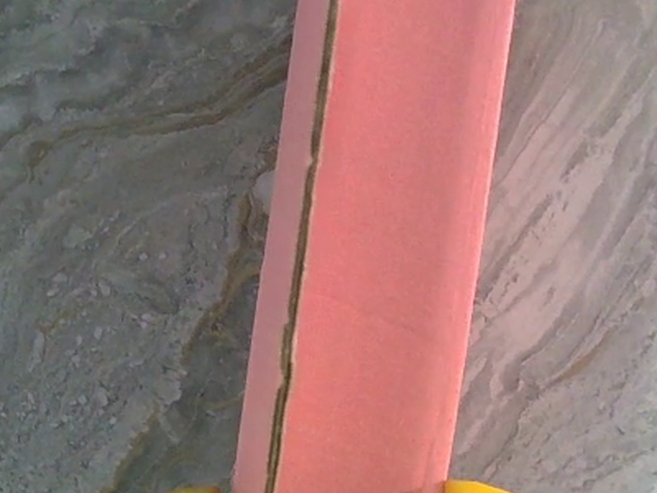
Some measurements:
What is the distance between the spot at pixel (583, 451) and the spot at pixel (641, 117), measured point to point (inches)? 4.3 in
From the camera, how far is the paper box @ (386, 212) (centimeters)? 8.1 cm
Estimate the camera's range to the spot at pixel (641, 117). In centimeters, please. 20.9 cm
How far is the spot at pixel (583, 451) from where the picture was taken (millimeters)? 206 mm
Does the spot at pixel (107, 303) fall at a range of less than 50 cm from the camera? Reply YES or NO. YES
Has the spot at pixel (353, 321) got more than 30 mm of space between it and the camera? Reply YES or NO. YES
